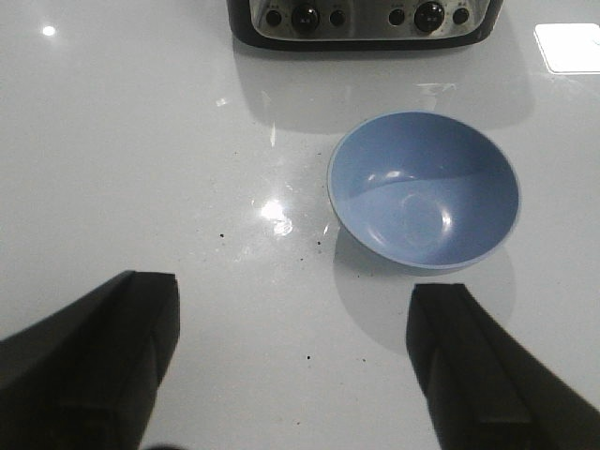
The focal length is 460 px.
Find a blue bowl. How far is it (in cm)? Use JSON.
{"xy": [424, 189], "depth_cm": 38.1}
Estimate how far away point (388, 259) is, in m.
0.294
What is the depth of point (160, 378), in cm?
10.0
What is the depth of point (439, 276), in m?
0.347
